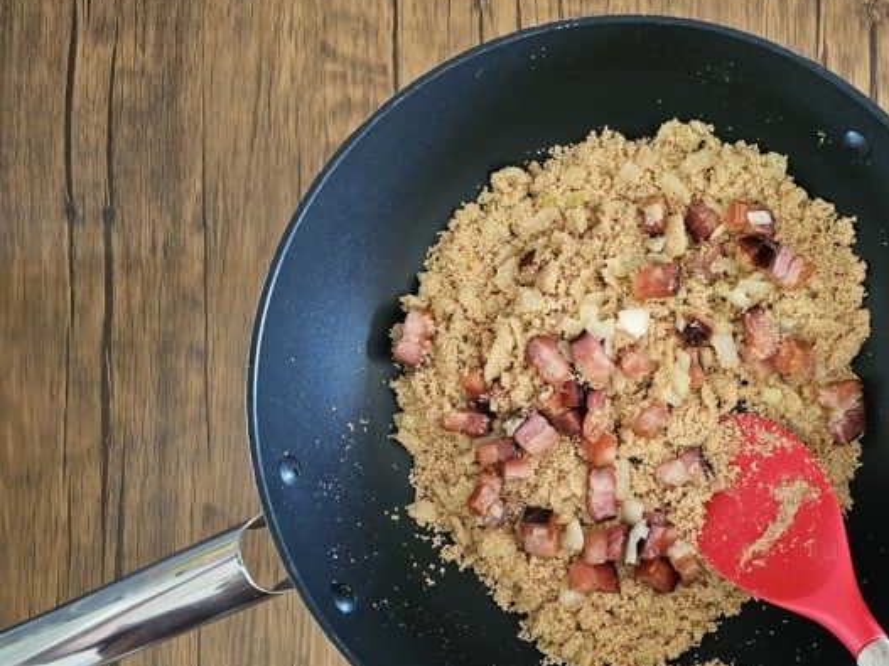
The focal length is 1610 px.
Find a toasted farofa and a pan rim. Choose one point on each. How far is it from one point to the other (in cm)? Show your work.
Toasted farofa: at (576, 289), depth ≈ 68.9 cm
Pan rim: at (361, 137), depth ≈ 66.1 cm
Offset in the image plane ≈ 10.6 cm
Depth offset = 68.9 − 66.1 = 2.8 cm
Distance = √(offset in the image plane² + depth offset²) = √(10.6² + 2.8²) = 11.0 cm
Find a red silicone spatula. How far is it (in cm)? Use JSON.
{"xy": [820, 585], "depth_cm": 66.6}
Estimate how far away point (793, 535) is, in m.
0.68
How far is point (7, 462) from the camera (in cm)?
75.9
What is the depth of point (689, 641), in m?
0.71
